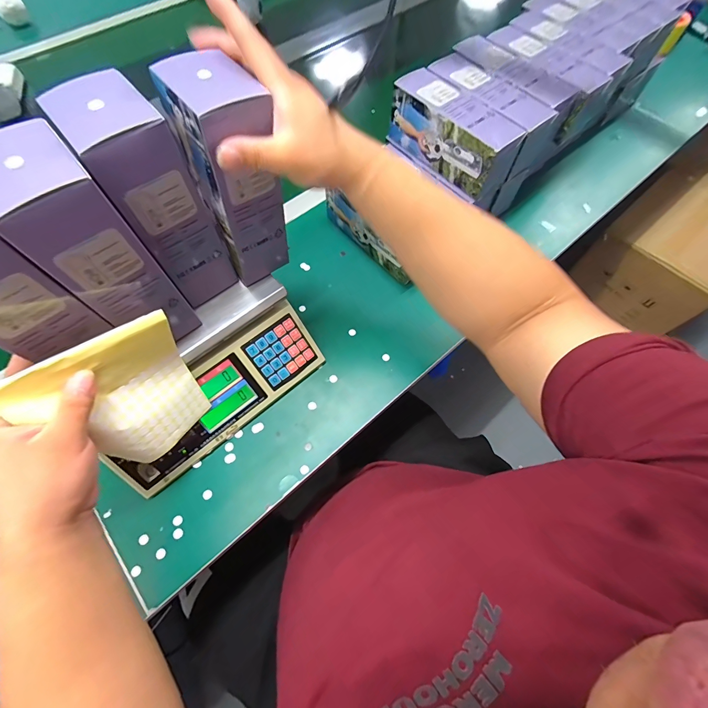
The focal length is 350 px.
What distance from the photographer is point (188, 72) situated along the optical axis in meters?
0.281

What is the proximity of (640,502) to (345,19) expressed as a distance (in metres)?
2.079

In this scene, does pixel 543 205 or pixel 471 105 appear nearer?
pixel 471 105

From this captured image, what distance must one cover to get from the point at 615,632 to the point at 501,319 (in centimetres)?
25.0

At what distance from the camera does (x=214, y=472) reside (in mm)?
428

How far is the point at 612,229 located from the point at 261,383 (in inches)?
41.64

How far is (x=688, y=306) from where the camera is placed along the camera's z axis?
950 mm

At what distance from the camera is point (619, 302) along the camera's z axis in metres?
1.103

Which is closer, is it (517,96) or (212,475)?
(212,475)

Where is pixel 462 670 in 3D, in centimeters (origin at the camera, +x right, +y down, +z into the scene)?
(7.1, 20.6, 22.6)

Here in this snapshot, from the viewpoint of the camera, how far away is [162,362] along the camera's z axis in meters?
0.353

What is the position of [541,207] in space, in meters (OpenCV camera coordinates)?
(0.352, -0.274, 0.652)

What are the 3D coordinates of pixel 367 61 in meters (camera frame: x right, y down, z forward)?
(0.066, -1.398, 1.656)

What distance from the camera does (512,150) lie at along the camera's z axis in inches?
18.48

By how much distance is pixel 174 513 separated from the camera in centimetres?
40.8

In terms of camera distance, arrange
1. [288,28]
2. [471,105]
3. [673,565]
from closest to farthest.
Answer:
[673,565] < [471,105] < [288,28]

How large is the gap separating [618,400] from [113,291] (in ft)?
1.336

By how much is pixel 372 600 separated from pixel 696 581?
0.236m

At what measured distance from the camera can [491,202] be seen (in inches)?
21.77

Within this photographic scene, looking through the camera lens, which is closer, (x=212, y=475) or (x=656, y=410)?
(x=656, y=410)

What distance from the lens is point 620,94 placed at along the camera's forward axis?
0.656 m

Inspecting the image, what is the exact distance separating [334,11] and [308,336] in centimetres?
189.4

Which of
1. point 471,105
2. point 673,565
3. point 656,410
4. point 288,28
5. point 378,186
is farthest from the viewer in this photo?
point 288,28
